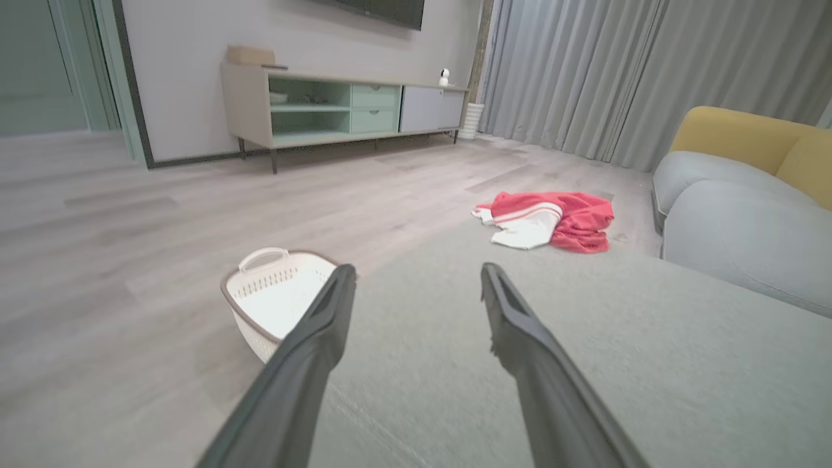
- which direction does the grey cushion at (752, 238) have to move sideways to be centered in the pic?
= left
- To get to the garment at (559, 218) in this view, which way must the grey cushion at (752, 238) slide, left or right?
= left
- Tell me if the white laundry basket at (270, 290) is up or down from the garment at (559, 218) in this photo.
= down
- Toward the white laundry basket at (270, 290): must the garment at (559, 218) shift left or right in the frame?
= left
